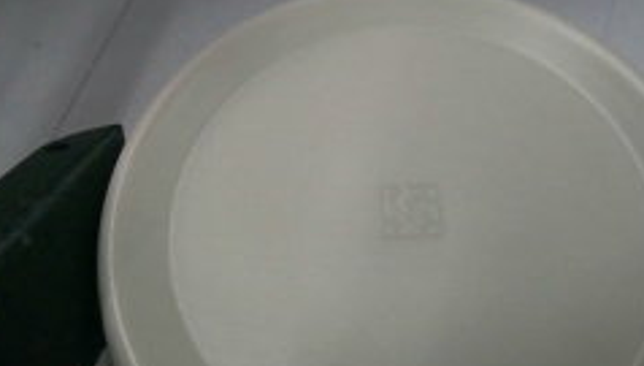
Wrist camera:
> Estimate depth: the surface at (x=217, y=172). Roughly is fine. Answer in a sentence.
The distance between the camera and the surface at (x=217, y=172) comes out to 8cm.
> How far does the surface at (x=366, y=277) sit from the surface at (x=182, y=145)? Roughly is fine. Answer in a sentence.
As the crow flies, the surface at (x=182, y=145) to the surface at (x=366, y=277) is 3cm.
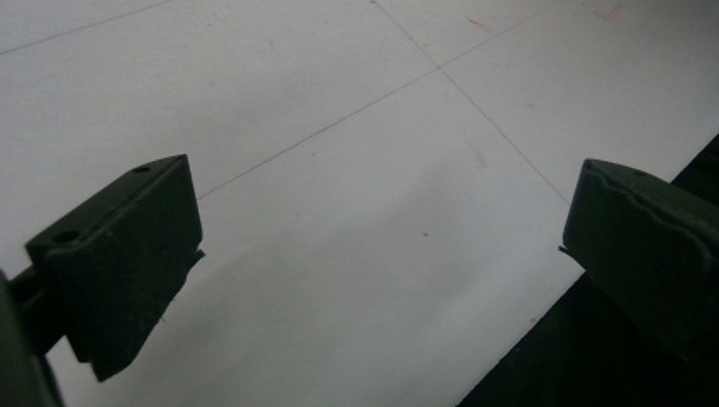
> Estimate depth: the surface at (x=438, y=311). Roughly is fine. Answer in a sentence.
The distance between the camera and the surface at (x=438, y=311) comes out to 13cm.
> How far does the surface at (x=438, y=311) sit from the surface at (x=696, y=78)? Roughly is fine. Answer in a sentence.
As the crow flies, the surface at (x=696, y=78) to the surface at (x=438, y=311) is 21cm.
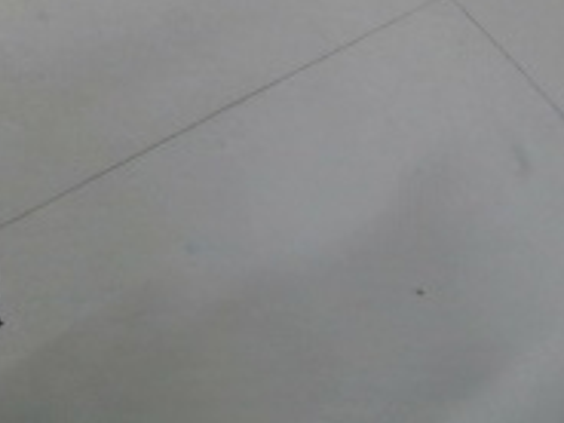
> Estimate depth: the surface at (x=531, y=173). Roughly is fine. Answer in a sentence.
The distance between the camera and the surface at (x=531, y=173) comes out to 16cm.
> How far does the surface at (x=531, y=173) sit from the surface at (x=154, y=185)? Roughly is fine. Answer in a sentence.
As the crow flies, the surface at (x=154, y=185) to the surface at (x=531, y=173) is 9cm.
